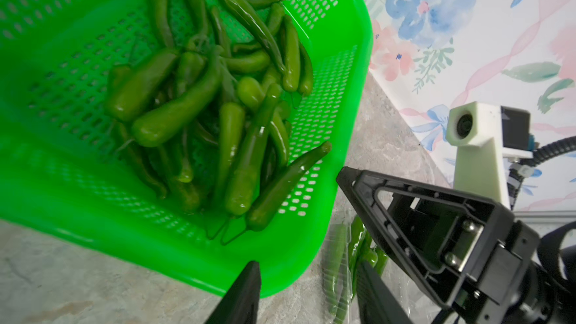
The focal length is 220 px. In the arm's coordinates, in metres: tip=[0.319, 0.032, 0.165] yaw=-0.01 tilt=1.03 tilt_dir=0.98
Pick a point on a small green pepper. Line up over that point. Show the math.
Small green pepper: pixel (127, 103)
Going straight down, the gripper lands at: (234, 253)
Offset right in the image ≈ -0.074 m
Offset up in the image ≈ 0.091 m
Image right, in the arm's axes = (cos(yaw), sin(yaw)) = (cos(-0.01), sin(-0.01)) = (1.000, -0.010)
Image up, in the arm's axes = (-sin(yaw), cos(yaw)) = (0.010, 1.000)
Move = offset right * image right + offset up * image up = -0.074 * (1.000, -0.010) + 0.091 * (0.010, 1.000) = (-0.073, 0.092) m
New position = tip + move = (0.319, 0.032) + (-0.073, 0.092) = (0.246, 0.124) m
Length of the move = sqrt((-0.073)^2 + 0.092^2) = 0.117 m
Lined up already (within 0.02 m)? 0.117 >= 0.02, so no
